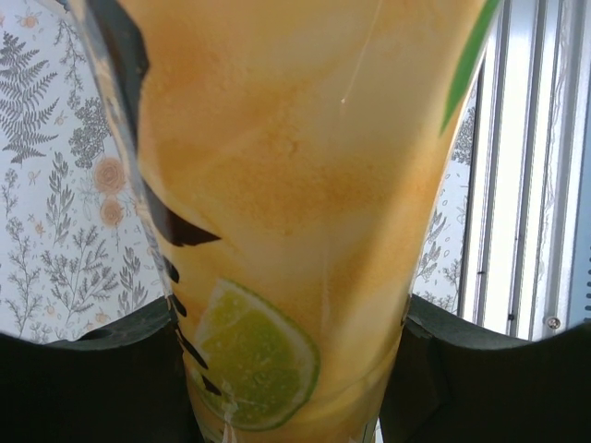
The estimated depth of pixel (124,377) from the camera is 6 cm.
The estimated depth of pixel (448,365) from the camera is 6 cm.
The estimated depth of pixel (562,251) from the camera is 33 cm.
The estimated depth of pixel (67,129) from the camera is 42 cm.
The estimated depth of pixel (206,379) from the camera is 8 cm.
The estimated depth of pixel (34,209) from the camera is 42 cm.
